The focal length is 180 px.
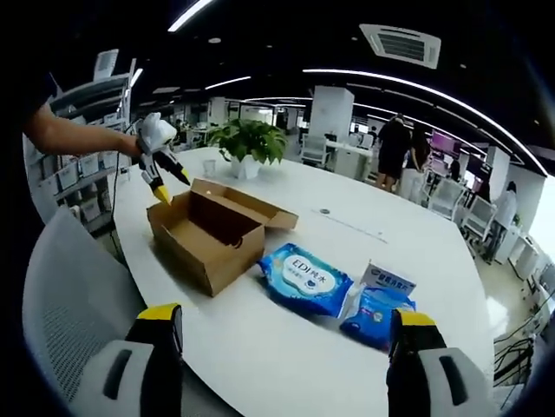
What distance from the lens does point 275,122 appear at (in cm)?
568.3

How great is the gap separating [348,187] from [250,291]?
0.820m

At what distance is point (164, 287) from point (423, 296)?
587mm

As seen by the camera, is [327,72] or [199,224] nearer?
[199,224]

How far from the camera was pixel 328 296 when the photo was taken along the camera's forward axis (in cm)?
30.4

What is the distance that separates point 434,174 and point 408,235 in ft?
9.944

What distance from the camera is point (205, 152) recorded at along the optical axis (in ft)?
4.849

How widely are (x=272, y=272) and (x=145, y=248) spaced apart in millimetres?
347

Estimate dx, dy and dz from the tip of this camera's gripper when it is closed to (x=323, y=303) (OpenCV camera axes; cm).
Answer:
(5.1, 7.7, 15.3)

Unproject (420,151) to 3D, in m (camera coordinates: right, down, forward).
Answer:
(1.913, -1.025, 1.946)

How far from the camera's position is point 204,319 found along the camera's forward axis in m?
0.261

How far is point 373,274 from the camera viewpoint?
0.340 metres

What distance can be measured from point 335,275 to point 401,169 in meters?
2.726

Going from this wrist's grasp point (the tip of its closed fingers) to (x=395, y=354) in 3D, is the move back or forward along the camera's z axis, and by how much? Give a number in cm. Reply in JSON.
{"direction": "back", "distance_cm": 6.7}

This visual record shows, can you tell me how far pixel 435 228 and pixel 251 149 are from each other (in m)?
0.937

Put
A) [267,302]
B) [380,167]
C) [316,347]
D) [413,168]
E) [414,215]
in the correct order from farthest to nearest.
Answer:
1. [380,167]
2. [413,168]
3. [414,215]
4. [267,302]
5. [316,347]

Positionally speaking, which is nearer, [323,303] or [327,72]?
[323,303]

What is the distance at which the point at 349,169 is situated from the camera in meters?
3.046

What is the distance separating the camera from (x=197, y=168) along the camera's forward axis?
1.018 metres

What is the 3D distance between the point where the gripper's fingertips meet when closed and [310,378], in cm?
18.4

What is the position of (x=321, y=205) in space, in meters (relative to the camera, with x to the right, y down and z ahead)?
(0.138, -0.070, 0.699)

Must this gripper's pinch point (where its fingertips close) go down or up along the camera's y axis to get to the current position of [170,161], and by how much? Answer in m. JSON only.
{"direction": "up", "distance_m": 0.207}

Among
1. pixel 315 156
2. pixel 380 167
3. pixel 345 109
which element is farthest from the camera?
pixel 345 109

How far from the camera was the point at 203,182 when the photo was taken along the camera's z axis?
1.733 ft

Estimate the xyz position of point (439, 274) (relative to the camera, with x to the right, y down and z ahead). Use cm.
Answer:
(46.3, 15.5, 39.3)

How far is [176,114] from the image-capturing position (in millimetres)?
4723

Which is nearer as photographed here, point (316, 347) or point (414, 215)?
point (316, 347)
